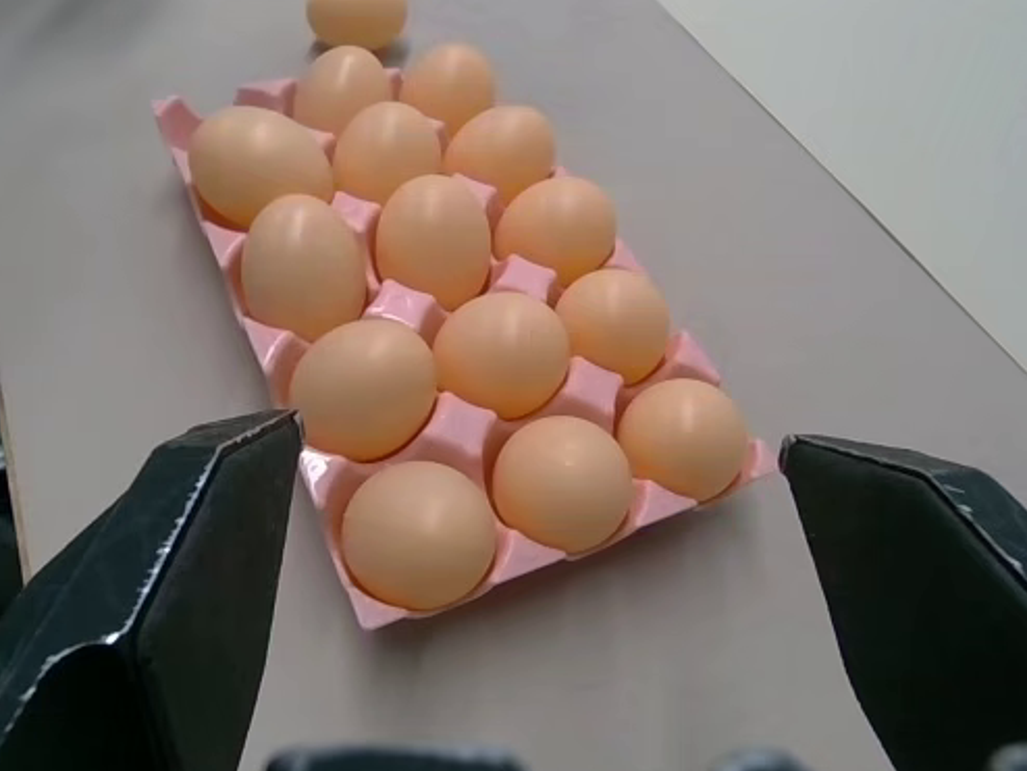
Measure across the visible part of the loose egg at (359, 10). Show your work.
Physical size: about 4.8 cm
Endpoints: (306, 10), (406, 10)
Size in pixels = 406 - 306 = 100 px
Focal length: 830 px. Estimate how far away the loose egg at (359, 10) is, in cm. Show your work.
Distance from the camera = focal length * physical size / size in pixels = 830 * 4.8 / 100 = 39.8 cm
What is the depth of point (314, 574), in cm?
23.7
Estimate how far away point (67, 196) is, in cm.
31.8
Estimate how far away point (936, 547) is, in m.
0.07
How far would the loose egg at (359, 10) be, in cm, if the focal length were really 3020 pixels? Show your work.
Distance from the camera = focal length * physical size / size in pixels = 3020 * 4.8 / 100 = 145.0 cm
